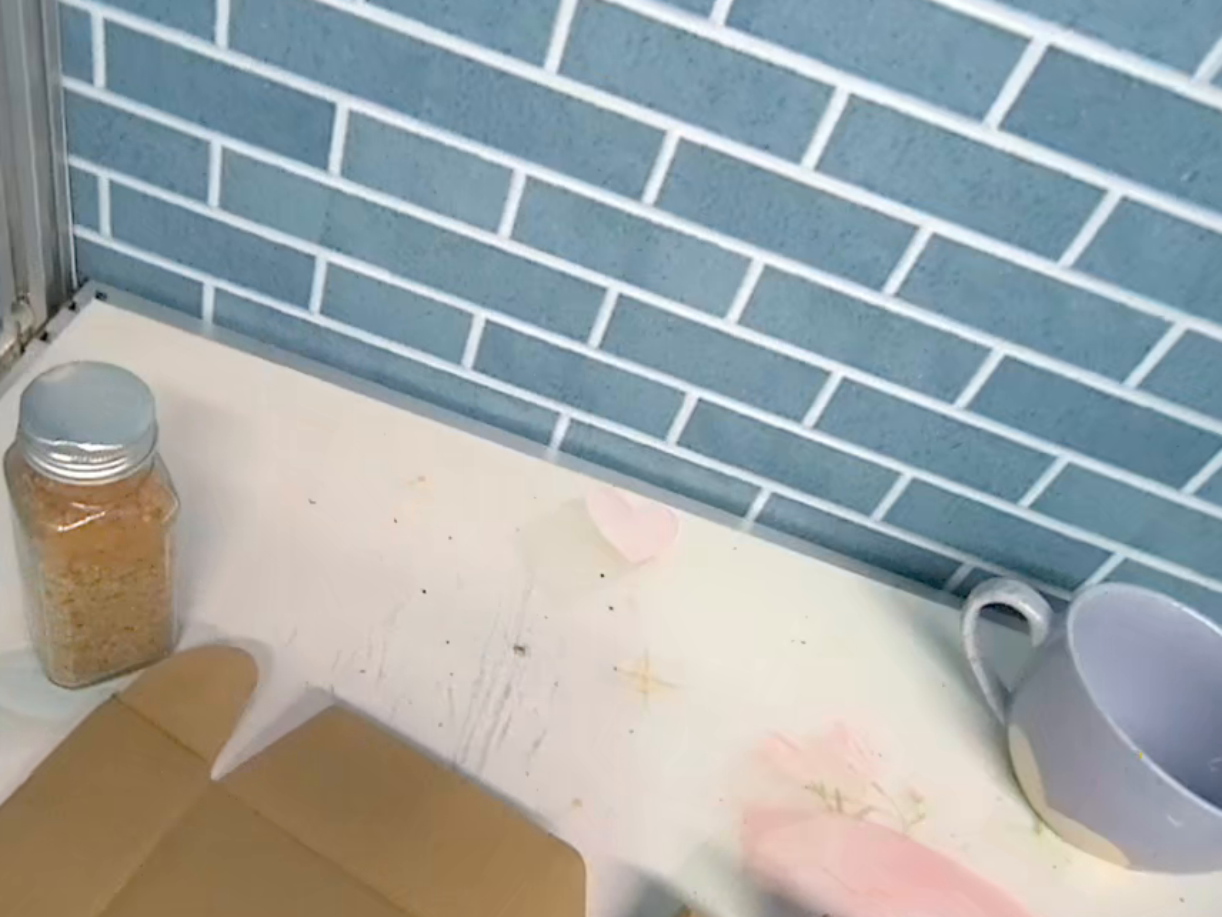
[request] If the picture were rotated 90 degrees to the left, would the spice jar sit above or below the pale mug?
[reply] Below
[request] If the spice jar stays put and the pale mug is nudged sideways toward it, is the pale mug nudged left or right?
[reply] Left
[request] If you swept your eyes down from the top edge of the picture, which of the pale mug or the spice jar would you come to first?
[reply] The spice jar
